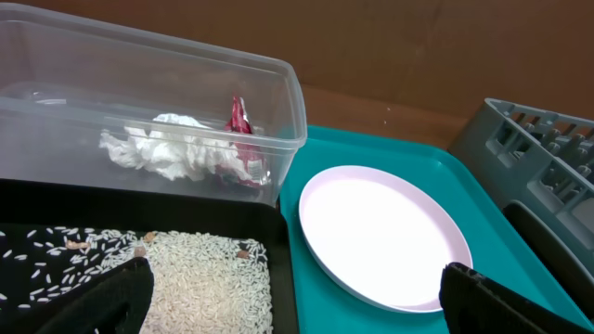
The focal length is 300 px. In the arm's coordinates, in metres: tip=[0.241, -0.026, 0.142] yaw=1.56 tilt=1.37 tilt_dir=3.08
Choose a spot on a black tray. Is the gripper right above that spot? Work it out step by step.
Black tray: pixel (48, 204)
Where the gripper would land: below the picture
Offset right in the picture: about -0.169 m
Offset up in the picture: about 0.111 m
Picture right, in the arm's axes = (cos(yaw), sin(yaw)) = (cos(1.56), sin(1.56)) = (0.011, 1.000)
Picture up, in the arm's axes = (-sin(yaw), cos(yaw)) = (-1.000, 0.011)
Move = offset right * picture right + offset up * picture up = -0.169 * (0.011, 1.000) + 0.111 * (-1.000, 0.011) = (-0.113, -0.168) m
New position = tip + move = (0.241, -0.026) + (-0.113, -0.168) = (0.128, -0.194) m
Distance to move = sqrt((-0.113)^2 + (-0.168)^2) = 0.202 m
Lined up (within 0.02 m)? 0.202 >= 0.02, so no
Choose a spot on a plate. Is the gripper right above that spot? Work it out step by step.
Plate: pixel (384, 237)
Where the gripper would land: below the picture
Offset right in the picture: about 0.132 m
Offset up in the picture: about 0.153 m
Picture right, in the arm's axes = (cos(yaw), sin(yaw)) = (cos(1.56), sin(1.56)) = (0.011, 1.000)
Picture up, in the arm's axes = (-sin(yaw), cos(yaw)) = (-1.000, 0.011)
Move = offset right * picture right + offset up * picture up = 0.132 * (0.011, 1.000) + 0.153 * (-1.000, 0.011) = (-0.152, 0.134) m
New position = tip + move = (0.241, -0.026) + (-0.152, 0.134) = (0.089, 0.108) m
Distance to move = sqrt((-0.152)^2 + 0.134^2) = 0.203 m
Lined up (within 0.02 m)? 0.203 >= 0.02, so no
